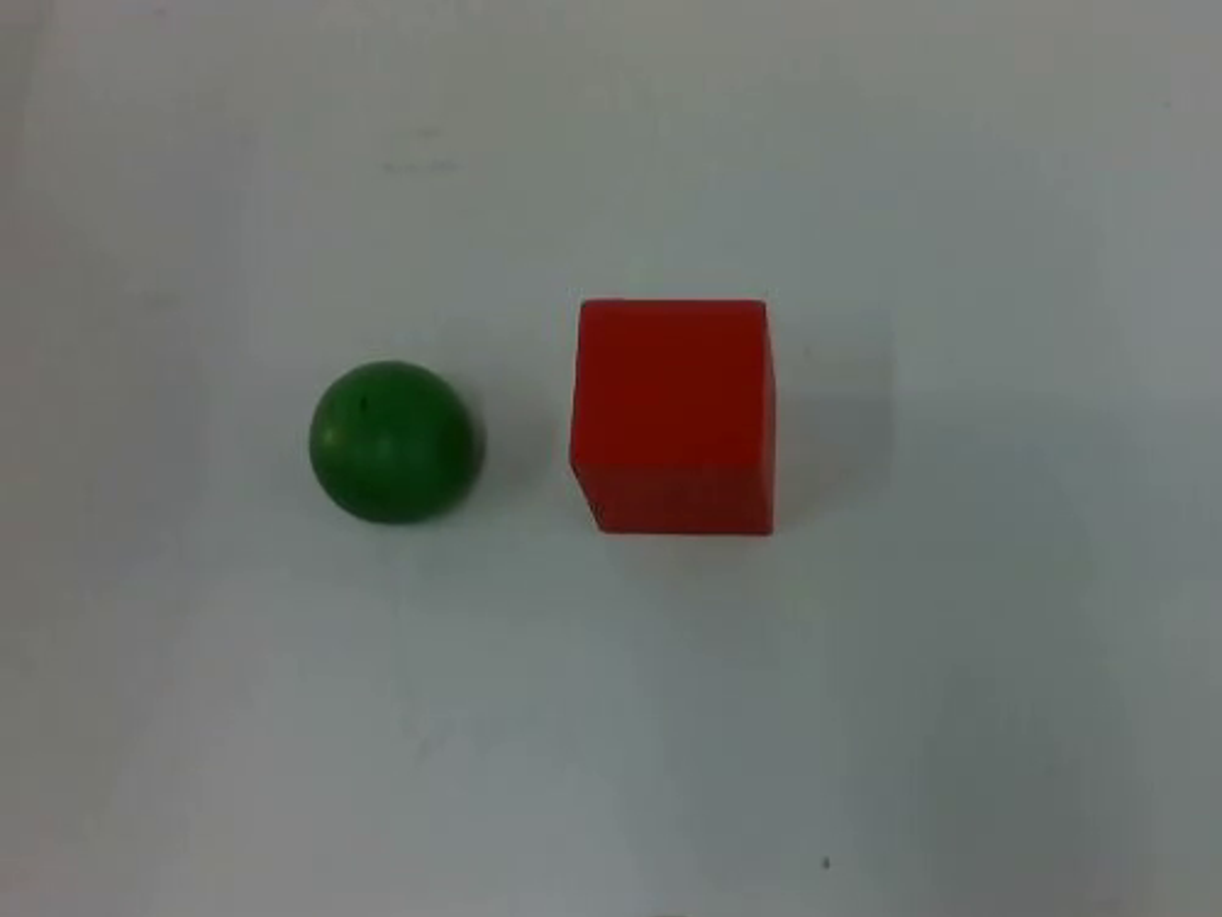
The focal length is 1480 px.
is the red cube at (674, 379) left or right of the green ball in this picture? Answer: right
Would a 20 mm gap between the fingers be wide enough for the green ball? Answer: no
Do you think the red cube at (674, 379) is too wide for the gripper fingers if they open to 90 mm? Answer: no
